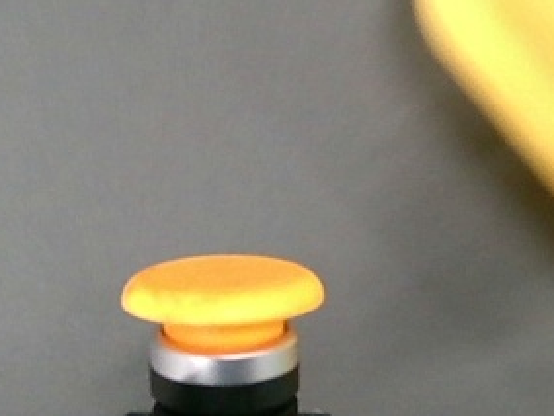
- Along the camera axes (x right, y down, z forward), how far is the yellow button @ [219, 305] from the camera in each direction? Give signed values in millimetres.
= -8, 19, 138
